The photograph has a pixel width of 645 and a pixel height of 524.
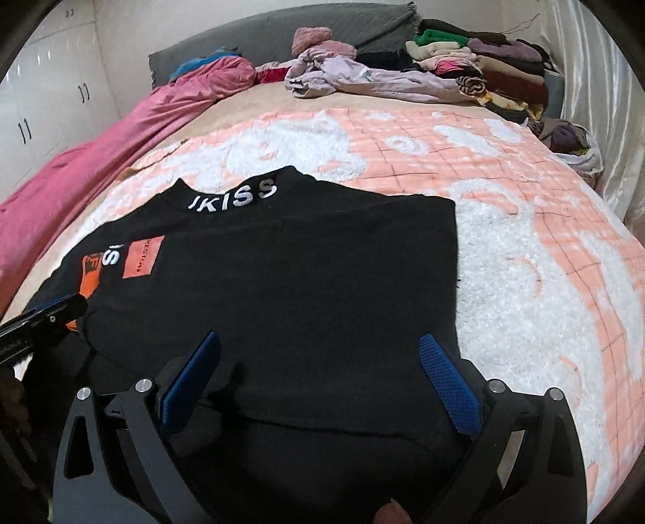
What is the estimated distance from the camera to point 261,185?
0.216 metres

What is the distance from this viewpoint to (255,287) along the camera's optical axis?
149 mm

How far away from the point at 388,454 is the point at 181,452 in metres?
0.101

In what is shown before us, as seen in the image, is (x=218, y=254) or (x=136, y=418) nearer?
(x=136, y=418)

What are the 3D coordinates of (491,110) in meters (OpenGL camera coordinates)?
(0.971, 0.880, -0.940)

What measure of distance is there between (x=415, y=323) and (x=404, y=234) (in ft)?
0.217

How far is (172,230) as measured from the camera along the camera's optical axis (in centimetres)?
19.9

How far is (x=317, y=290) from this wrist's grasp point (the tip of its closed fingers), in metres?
0.026

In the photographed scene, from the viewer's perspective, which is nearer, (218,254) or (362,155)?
(218,254)

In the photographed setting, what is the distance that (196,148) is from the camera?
41.1cm

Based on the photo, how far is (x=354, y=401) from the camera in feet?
0.327

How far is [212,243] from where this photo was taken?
0.179m

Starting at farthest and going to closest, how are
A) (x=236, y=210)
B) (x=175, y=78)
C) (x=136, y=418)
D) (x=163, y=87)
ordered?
(x=175, y=78), (x=163, y=87), (x=236, y=210), (x=136, y=418)

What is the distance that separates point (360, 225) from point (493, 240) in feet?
0.366

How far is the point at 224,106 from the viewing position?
802mm

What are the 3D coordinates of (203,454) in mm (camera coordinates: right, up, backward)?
(-57, -93, -84)

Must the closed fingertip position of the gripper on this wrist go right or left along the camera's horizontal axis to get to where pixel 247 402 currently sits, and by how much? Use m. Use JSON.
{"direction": "left", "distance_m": 0.037}

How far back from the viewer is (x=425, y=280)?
0.136 meters

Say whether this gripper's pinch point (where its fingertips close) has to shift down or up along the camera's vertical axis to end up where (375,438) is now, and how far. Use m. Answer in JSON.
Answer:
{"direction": "down", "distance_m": 0.039}

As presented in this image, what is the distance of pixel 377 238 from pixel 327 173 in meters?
0.127

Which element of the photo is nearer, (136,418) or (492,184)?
(136,418)

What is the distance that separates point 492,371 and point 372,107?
56.3cm

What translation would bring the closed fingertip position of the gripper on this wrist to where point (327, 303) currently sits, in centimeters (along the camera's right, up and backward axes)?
(0.3, 1.5, -0.7)

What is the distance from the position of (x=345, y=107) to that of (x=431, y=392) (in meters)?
0.568

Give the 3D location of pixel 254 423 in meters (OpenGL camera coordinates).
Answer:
(-0.032, -0.076, -0.098)

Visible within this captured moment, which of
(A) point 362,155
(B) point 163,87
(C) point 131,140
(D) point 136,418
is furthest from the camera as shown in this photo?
(B) point 163,87

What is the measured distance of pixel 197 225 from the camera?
0.199m
